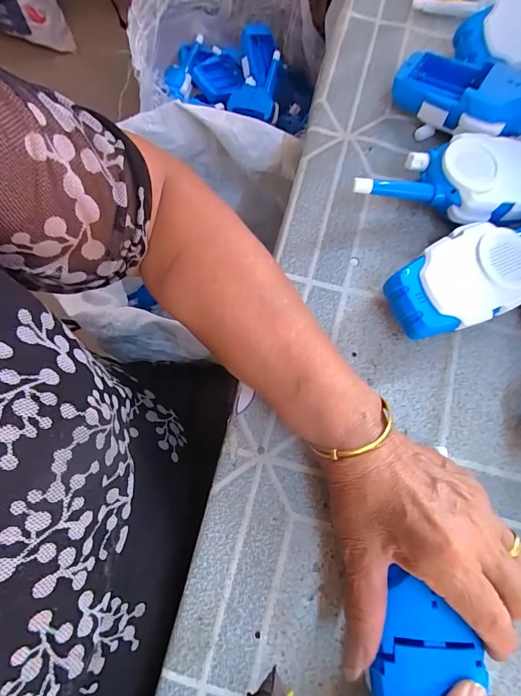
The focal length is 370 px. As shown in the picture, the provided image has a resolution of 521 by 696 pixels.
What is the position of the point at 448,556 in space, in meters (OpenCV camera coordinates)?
(0.088, 0.098, 0.164)

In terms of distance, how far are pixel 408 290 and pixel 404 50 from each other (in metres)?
0.237

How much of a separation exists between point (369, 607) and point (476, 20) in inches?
16.46

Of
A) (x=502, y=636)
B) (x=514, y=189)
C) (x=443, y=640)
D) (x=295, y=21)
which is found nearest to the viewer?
(x=502, y=636)

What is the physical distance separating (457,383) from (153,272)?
224 millimetres

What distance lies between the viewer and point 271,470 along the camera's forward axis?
0.246 meters

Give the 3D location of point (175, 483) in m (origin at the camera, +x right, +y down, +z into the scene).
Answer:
(-0.064, 0.103, 0.278)

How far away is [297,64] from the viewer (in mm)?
616

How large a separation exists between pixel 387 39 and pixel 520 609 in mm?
427

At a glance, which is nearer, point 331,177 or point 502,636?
point 502,636

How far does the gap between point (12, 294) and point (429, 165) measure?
274 mm

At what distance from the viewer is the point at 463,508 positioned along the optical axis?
0.586 feet

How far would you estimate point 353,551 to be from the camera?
0.195 meters

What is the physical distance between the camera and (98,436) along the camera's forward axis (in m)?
0.185

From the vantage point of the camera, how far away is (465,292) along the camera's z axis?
0.783 ft

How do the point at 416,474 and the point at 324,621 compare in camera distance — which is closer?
the point at 416,474

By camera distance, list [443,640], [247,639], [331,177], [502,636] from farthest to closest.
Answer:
1. [331,177]
2. [247,639]
3. [443,640]
4. [502,636]

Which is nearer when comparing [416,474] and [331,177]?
[416,474]

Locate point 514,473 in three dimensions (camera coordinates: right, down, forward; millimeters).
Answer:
(171, 85, 238)

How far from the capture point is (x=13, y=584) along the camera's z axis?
0.147 meters

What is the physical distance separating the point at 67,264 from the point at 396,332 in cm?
21.6

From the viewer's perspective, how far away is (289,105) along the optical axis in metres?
0.542

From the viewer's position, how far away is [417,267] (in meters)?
0.246
